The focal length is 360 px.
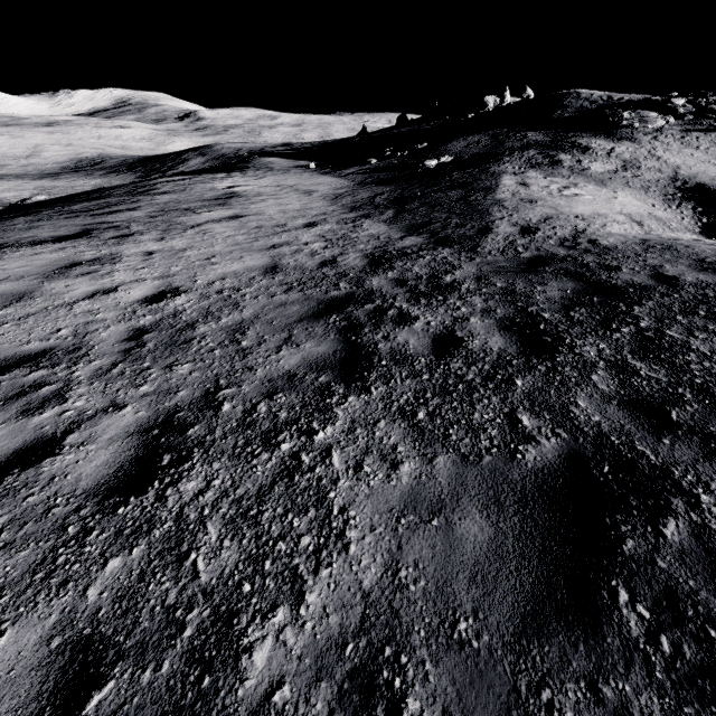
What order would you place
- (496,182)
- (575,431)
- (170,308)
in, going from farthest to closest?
(496,182), (170,308), (575,431)

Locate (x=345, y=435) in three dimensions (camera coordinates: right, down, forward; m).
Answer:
(-0.11, 0.65, 3.01)

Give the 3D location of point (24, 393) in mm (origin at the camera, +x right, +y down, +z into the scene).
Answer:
(-3463, 365, 3713)

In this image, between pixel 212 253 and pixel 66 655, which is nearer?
pixel 66 655

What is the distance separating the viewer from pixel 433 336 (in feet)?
14.7

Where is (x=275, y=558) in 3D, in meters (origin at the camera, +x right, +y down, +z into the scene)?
(-0.49, 1.19, 2.12)

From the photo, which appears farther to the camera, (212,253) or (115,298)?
(212,253)

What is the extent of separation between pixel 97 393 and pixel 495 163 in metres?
19.7

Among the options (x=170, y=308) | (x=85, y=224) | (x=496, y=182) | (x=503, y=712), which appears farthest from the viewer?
(x=496, y=182)

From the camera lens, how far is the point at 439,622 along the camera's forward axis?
5.89 ft

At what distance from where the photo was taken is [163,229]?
10.0 meters

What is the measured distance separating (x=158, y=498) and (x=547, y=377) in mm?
3538

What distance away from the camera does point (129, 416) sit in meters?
3.36

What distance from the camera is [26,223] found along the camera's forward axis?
1012 cm

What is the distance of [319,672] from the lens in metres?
1.65

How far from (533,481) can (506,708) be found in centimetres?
130

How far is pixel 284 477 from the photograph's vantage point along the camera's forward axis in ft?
8.71

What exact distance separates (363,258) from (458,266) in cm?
202

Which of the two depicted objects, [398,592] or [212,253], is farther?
[212,253]

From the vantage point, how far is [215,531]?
229cm

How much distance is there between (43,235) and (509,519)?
1183cm

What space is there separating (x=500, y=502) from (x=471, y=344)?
2.23 m

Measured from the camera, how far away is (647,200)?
522 inches
